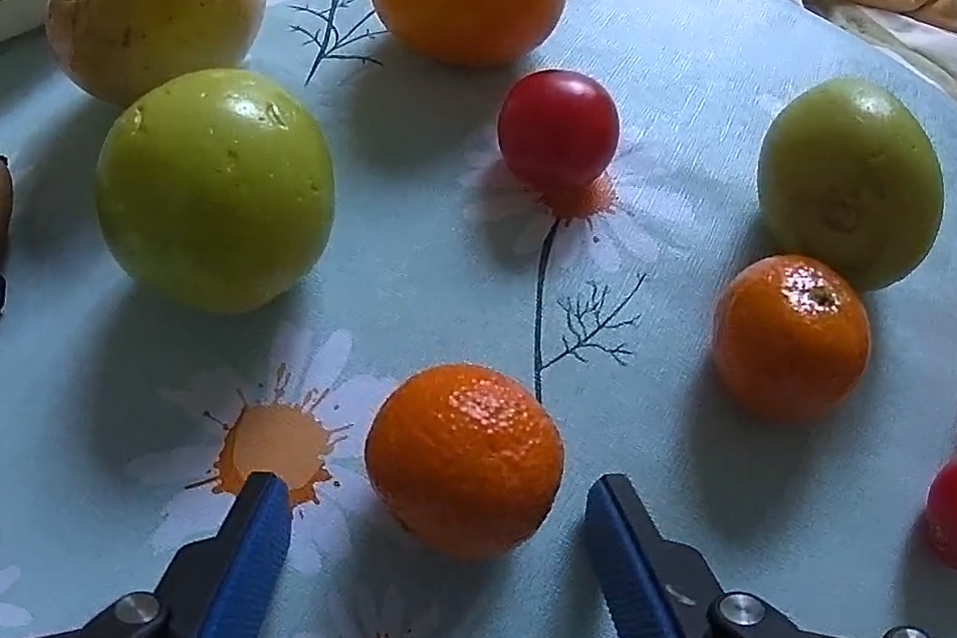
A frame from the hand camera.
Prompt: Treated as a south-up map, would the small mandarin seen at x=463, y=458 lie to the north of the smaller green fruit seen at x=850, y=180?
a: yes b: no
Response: a: yes

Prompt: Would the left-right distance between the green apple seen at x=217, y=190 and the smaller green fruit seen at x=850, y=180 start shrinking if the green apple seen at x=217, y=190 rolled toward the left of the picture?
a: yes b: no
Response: b: no

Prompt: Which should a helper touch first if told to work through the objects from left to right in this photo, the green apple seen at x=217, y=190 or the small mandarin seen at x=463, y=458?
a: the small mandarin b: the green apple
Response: b: the green apple

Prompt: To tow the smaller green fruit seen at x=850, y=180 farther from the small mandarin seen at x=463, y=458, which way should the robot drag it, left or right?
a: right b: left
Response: a: right

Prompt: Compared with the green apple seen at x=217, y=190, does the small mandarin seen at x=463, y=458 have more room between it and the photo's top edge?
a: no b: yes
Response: b: yes

